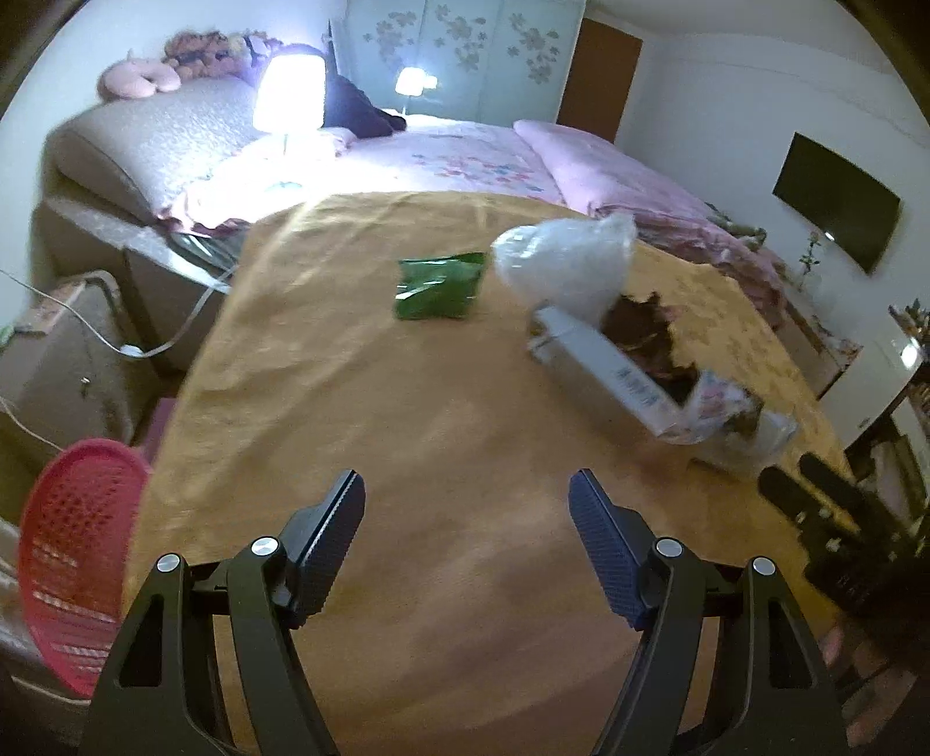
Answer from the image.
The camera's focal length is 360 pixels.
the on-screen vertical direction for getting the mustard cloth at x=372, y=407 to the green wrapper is up
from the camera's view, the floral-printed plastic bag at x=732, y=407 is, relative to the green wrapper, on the right.
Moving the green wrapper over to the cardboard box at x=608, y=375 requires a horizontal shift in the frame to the right.
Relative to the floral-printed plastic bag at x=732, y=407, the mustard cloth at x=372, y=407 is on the left in the image.
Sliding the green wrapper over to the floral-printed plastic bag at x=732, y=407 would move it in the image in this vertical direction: down.
